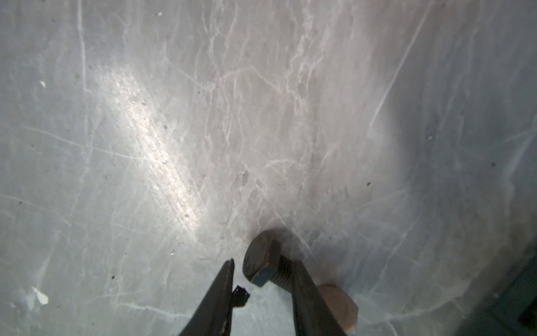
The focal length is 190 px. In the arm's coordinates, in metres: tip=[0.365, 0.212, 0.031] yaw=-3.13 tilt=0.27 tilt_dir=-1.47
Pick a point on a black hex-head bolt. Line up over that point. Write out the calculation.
Black hex-head bolt: at (265, 265)
Going straight down, the gripper lands at: (260, 271)
Offset right in the picture: about 0.002 m
Offset up in the picture: about 0.009 m
Picture right, in the arm's axes = (cos(yaw), sin(yaw)) = (cos(-3.13), sin(-3.13)) = (-1.000, -0.012)
Picture up, in the arm's axes = (-sin(yaw), cos(yaw)) = (0.012, -1.000)
Move = offset right * picture right + offset up * picture up = 0.002 * (-1.000, -0.012) + 0.009 * (0.012, -1.000) = (-0.002, -0.009) m
New position = tip + move = (0.365, 0.212) + (-0.002, -0.009) = (0.363, 0.203) m
Length of the move = sqrt((-0.002)^2 + (-0.009)^2) = 0.009 m
Already lined up (within 0.02 m)? 0.009 < 0.02, so yes
